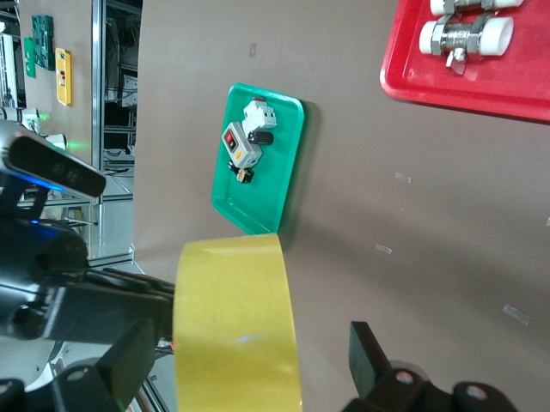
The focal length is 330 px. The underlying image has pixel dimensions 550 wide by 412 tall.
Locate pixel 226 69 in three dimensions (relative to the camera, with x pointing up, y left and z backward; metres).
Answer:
(0.359, 0.131, -0.859)

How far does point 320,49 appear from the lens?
635mm

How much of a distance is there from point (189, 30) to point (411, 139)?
30.55 inches

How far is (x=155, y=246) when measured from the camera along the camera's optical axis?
1.310 m

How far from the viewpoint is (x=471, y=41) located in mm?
410

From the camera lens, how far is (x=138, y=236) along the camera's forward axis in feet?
4.712

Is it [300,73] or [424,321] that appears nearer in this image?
[424,321]

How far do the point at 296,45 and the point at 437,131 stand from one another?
351mm

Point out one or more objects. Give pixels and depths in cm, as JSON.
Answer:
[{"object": "roll", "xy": [236, 322], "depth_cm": 13.5}]

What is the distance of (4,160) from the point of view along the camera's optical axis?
0.654ft

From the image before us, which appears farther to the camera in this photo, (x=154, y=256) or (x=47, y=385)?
(x=154, y=256)

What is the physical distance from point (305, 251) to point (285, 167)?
0.614 ft

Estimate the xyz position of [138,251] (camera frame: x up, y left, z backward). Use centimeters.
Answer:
(-19.3, 60.6, -145.3)

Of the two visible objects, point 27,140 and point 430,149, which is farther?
point 430,149

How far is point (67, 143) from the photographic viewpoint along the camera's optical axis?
2260mm

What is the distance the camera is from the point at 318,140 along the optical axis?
25.99 inches

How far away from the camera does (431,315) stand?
0.524m

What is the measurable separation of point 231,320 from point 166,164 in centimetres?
111.8
